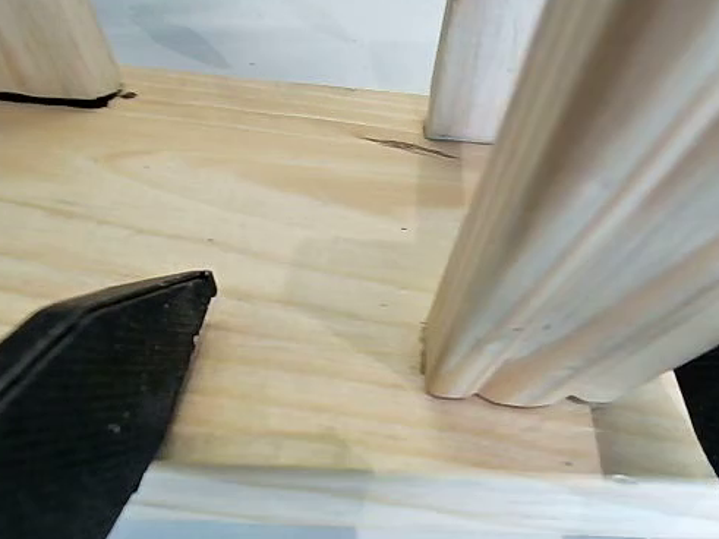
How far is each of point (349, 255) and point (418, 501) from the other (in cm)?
5.8

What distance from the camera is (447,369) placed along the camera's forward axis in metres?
0.079

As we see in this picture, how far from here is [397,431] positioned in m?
0.082

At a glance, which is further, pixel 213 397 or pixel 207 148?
pixel 207 148

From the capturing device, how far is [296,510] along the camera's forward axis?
0.321 ft

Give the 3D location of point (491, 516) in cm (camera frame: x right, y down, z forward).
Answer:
(2.9, 5.4, 9.6)

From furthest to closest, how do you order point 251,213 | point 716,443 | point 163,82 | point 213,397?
1. point 163,82
2. point 251,213
3. point 213,397
4. point 716,443

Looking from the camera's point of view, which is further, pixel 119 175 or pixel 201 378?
pixel 119 175

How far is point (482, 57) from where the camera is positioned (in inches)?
5.38

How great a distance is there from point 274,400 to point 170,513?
0.159ft

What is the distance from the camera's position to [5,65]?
0.557 ft

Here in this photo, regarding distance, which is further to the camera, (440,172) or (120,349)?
(440,172)

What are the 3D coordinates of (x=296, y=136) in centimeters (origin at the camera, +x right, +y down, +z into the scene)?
(-2.2, -4.7, 16.1)

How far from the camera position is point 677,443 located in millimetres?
78

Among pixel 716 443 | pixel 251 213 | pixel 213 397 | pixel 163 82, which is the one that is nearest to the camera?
pixel 716 443

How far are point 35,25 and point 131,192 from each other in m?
0.079

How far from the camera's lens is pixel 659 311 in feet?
0.191

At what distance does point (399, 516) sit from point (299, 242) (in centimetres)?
6.9

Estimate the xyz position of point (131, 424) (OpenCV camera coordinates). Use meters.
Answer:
(-0.036, 0.024, 0.077)

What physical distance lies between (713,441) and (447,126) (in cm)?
12.3

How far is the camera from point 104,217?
12.5cm

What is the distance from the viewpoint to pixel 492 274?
0.062 metres
